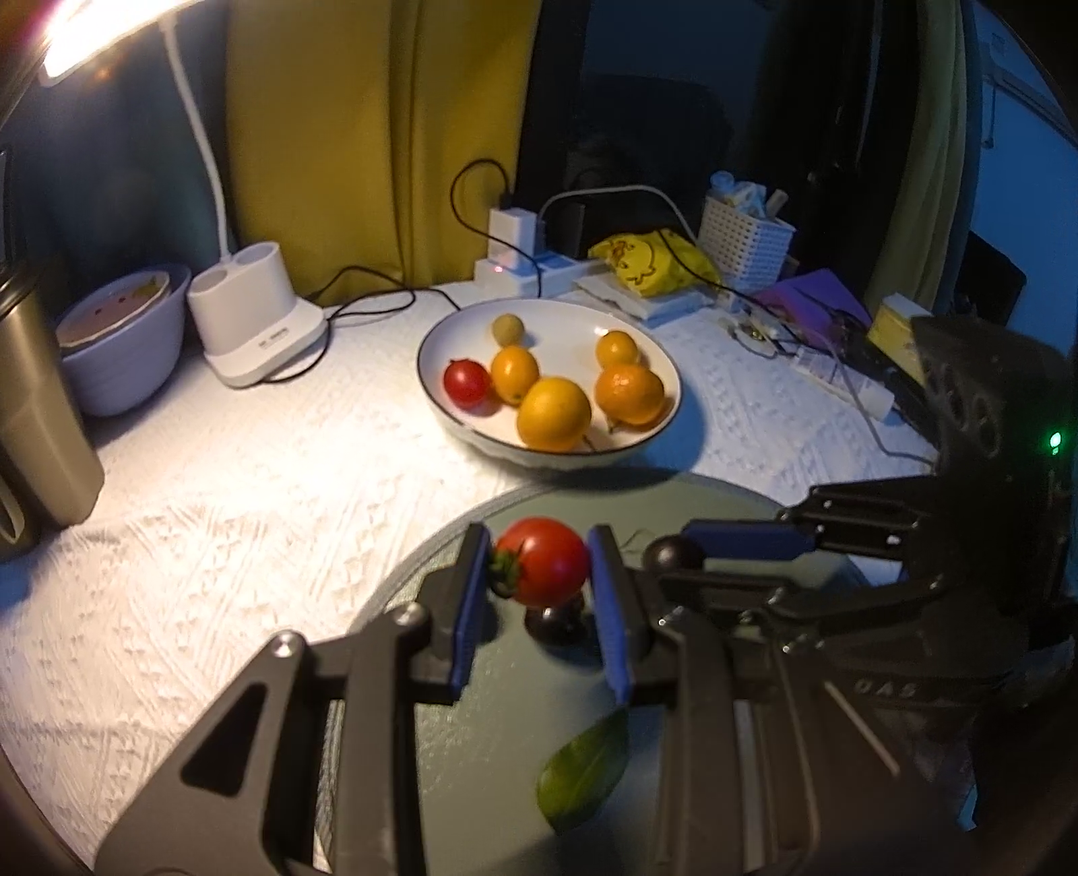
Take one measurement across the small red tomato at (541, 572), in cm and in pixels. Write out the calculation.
Actual size ≈ 2.5 cm
Edges: (541, 517), (541, 608)
Size in pixels = 608 − 517 = 91 px
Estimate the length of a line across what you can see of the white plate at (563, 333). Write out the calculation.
Actual size ≈ 16.9 cm
Edges: (418, 373), (681, 395)
Size in pixels = √((681 − 418)² + (395 − 373)²) = 264 px
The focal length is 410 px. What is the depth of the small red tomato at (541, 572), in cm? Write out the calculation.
Distance from the camera = focal length × actual size / size in pixels = 410 × 2.5 / 91 = 11.3 cm
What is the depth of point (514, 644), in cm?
16.0
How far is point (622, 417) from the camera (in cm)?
24.8
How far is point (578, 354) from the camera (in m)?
0.32
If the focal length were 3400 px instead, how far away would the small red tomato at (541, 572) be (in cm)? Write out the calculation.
Distance from the camera = focal length × actual size / size in pixels = 3400 × 2.5 / 91 = 93.4 cm
